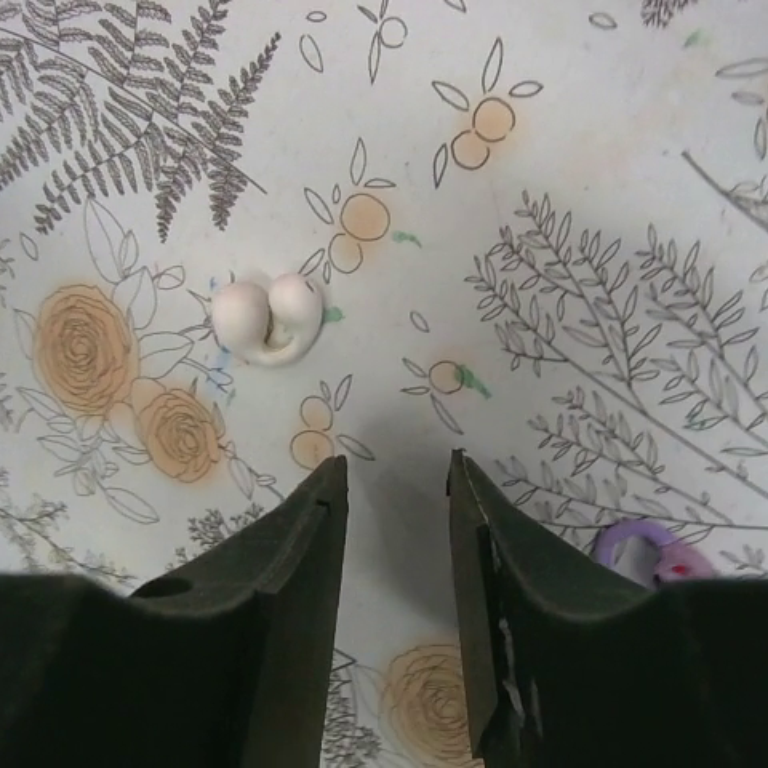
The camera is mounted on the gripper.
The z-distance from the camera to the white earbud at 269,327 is 6.5 inches.
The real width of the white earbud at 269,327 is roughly 0.8 inches.
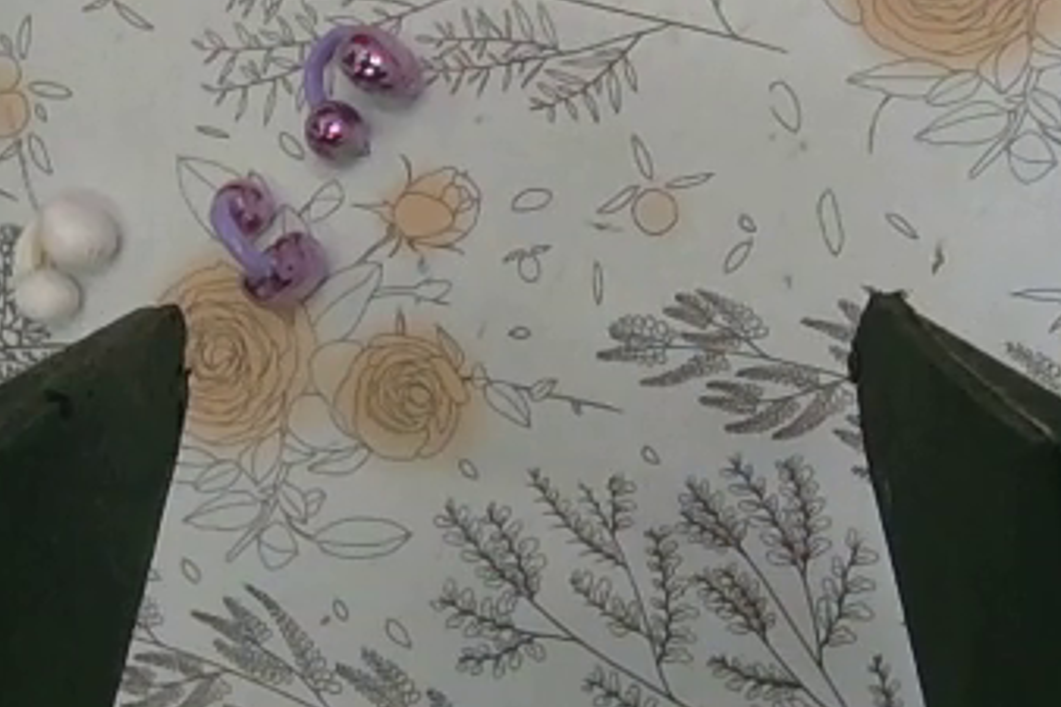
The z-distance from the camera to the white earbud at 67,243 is 10.4 inches.
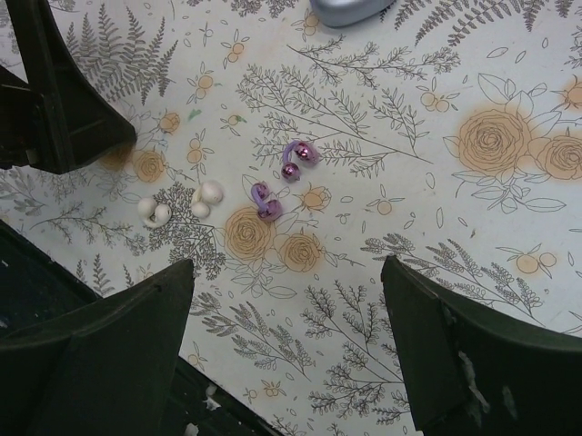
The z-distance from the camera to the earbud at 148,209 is 11.0 inches.
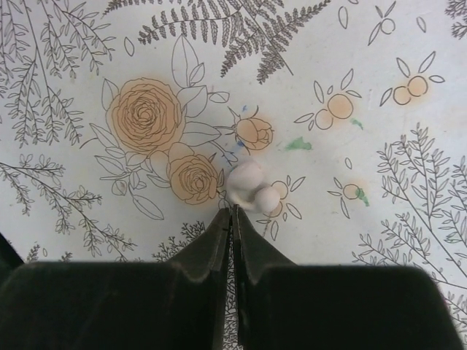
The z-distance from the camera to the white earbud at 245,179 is 5.8 inches.
